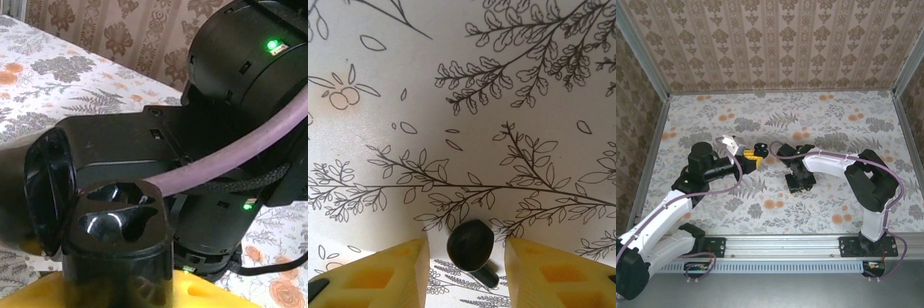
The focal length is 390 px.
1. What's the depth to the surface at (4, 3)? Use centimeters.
The depth is 83.0cm.
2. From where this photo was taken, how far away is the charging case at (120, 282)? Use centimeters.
About 6.3cm.
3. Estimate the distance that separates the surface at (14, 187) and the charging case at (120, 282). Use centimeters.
Straight line: 2.3cm.
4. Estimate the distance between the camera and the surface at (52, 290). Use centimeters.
It's 7.8cm away.
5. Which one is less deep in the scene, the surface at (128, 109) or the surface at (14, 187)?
Should be the surface at (14, 187).
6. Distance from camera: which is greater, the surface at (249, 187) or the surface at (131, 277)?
That would be the surface at (249, 187).
